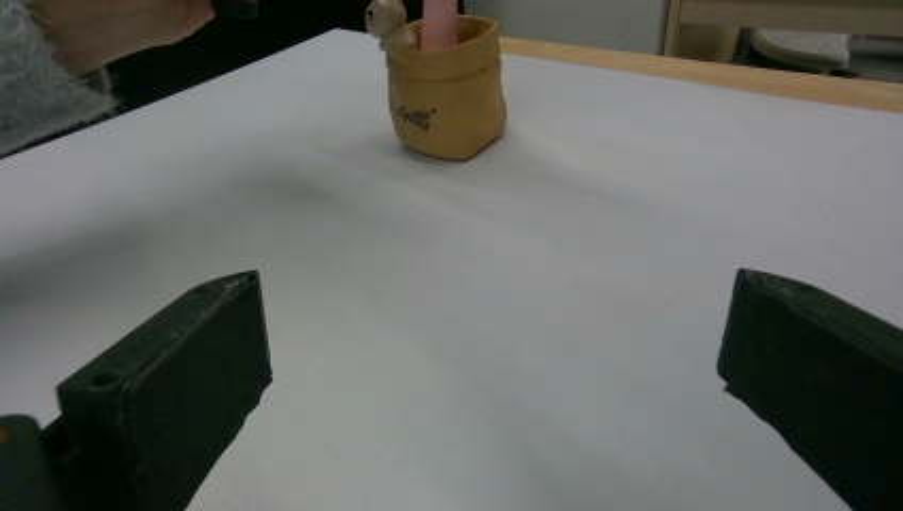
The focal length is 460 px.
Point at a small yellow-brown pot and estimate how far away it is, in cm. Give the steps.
Location: (446, 99)
Endpoints: (390, 95), (498, 83)
Size in the image = sqrt((498 - 390)^2 + (95 - 83)^2) = 109 px
Actual size: about 7.3 cm
Depth = focal length * actual size / size in the image = 460 * 7.3 / 109 = 30.8 cm
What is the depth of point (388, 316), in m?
0.222
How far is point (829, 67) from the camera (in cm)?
146.7
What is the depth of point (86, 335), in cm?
24.7
